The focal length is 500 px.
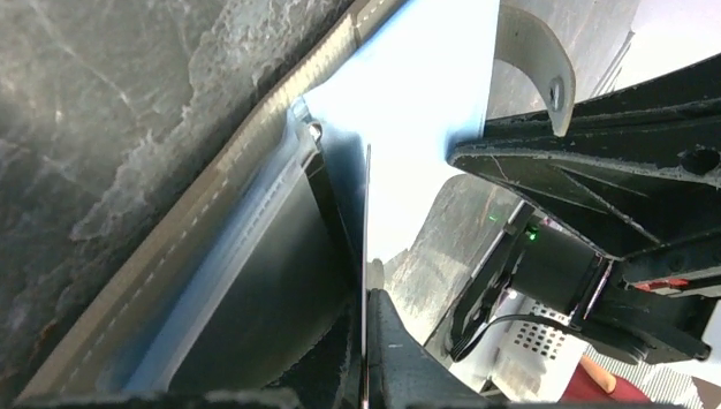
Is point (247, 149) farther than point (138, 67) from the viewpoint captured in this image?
Yes

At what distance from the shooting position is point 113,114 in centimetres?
7.5

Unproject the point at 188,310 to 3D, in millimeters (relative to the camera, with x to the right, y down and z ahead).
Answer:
(-35, 22, 101)

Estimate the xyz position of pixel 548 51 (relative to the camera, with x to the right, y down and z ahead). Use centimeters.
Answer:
(5.7, -4.6, 15.2)

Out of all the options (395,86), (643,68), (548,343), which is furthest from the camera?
(548,343)

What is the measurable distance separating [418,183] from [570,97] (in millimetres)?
58

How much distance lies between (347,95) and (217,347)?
2.62 inches

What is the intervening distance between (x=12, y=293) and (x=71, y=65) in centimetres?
3.4

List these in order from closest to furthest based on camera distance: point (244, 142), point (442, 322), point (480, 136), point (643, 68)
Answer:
1. point (244, 142)
2. point (480, 136)
3. point (442, 322)
4. point (643, 68)

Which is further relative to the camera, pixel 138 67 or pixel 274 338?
pixel 274 338

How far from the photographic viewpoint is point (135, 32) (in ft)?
0.24

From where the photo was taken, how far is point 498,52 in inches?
6.64

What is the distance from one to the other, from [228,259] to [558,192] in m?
0.13

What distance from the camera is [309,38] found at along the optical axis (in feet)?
0.34

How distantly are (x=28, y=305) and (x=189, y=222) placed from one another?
0.094 ft

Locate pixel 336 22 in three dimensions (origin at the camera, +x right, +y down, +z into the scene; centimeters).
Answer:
(-0.5, -3.9, 10.9)

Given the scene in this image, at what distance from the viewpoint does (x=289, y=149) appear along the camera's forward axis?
0.11 m

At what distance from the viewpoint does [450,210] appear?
0.24 metres

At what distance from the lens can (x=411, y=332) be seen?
282mm

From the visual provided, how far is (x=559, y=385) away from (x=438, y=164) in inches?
24.87

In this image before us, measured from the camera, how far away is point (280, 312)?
0.14 metres

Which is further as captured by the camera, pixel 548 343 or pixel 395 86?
pixel 548 343

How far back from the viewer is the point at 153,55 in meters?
0.08
